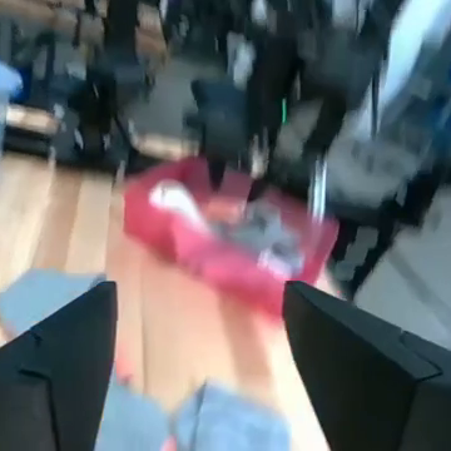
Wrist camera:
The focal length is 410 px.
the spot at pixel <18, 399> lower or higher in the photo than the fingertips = Lower
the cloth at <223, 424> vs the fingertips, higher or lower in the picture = Lower
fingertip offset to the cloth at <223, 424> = Right: 1.3 inches, then down: 7.9 inches, then forward: 6.1 inches
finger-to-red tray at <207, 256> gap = 14.7 inches
